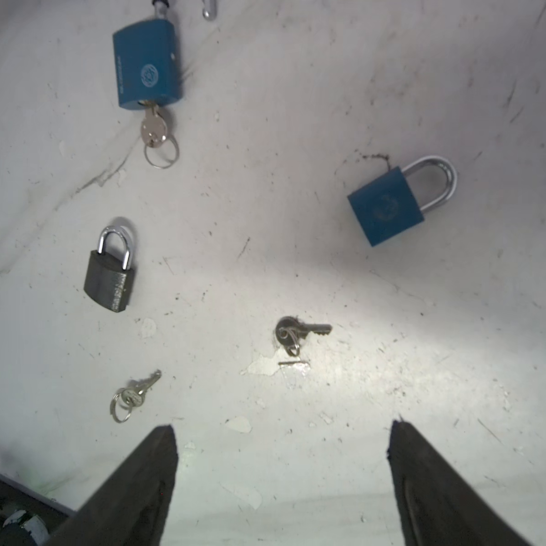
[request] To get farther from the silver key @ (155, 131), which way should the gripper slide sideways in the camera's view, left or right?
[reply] Right.
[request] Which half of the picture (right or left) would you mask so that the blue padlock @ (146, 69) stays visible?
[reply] Right.
